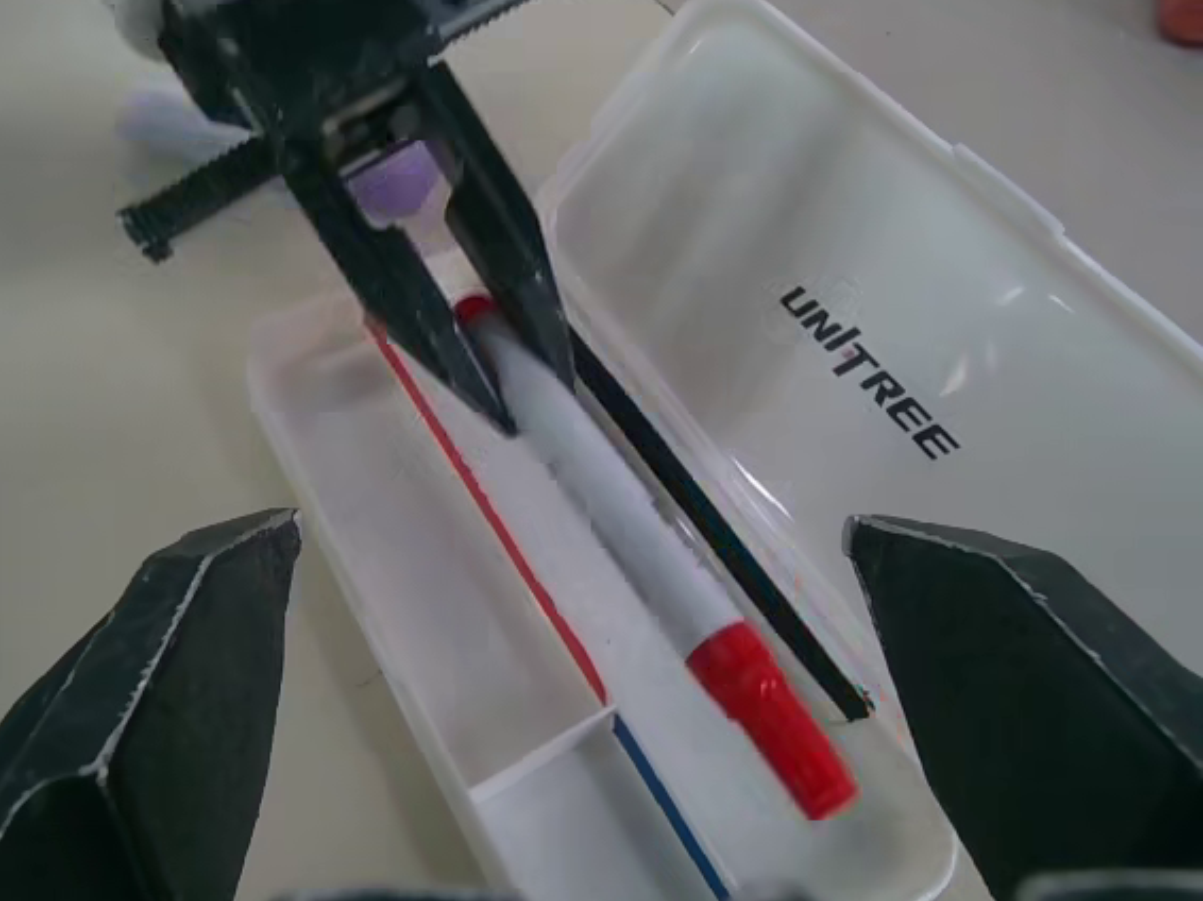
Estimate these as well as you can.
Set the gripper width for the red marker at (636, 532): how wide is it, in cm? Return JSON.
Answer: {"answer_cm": 1.2}
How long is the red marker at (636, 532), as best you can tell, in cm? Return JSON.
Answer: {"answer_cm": 11.9}
